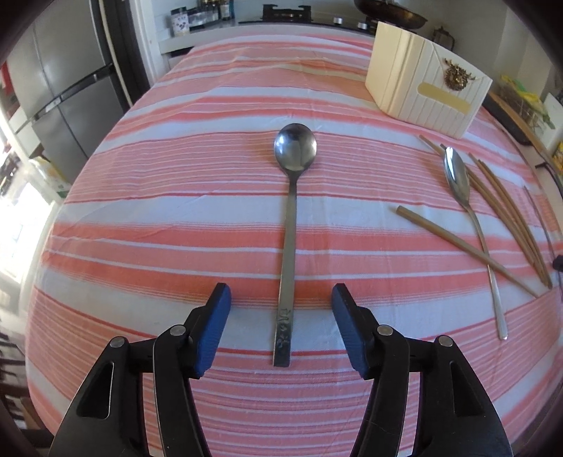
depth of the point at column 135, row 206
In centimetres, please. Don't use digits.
Fifteen centimetres
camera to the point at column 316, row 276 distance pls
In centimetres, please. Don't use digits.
Thirteen centimetres
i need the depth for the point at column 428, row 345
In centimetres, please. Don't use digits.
Six centimetres
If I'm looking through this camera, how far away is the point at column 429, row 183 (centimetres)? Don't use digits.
Seventeen centimetres
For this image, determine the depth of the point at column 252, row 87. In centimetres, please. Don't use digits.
Twenty-five centimetres
